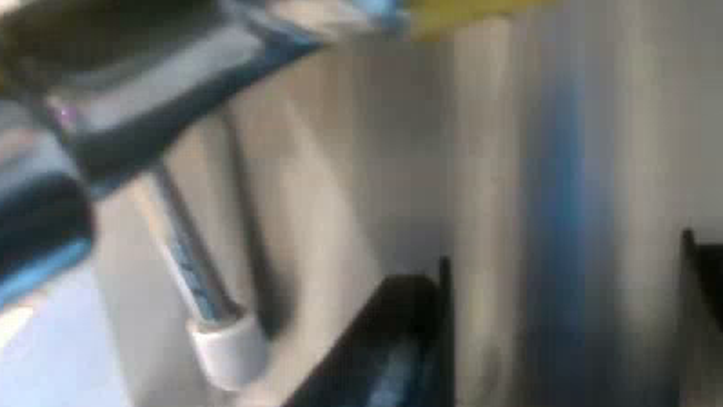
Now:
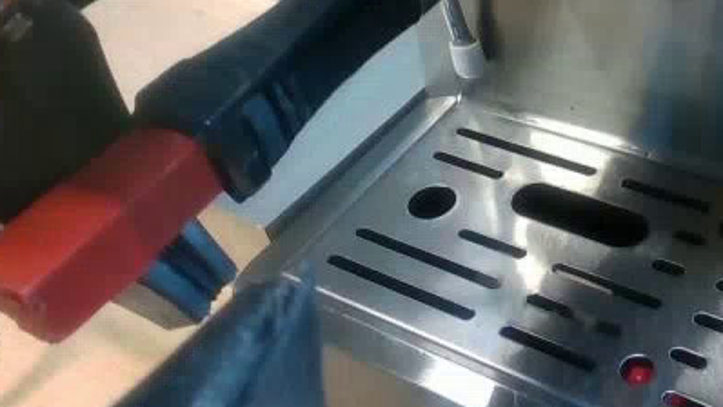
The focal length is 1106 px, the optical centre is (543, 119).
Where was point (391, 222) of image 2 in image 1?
out of view
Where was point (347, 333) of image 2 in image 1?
out of view
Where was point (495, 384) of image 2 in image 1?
out of view
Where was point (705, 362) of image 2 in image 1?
out of view
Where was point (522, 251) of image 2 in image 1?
out of view
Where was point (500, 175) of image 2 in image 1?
out of view
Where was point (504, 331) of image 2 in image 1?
out of view
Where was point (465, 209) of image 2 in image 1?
out of view
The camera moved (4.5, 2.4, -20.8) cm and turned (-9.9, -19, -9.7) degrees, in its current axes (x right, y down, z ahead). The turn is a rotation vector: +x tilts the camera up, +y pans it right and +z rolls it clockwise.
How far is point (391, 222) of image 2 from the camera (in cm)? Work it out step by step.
Same point in image 1: out of view, so can't triangulate
Depth ≈ 41.9 cm
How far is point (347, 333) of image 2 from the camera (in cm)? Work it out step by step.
Same point in image 1: out of view, so can't triangulate
Depth ≈ 38.0 cm
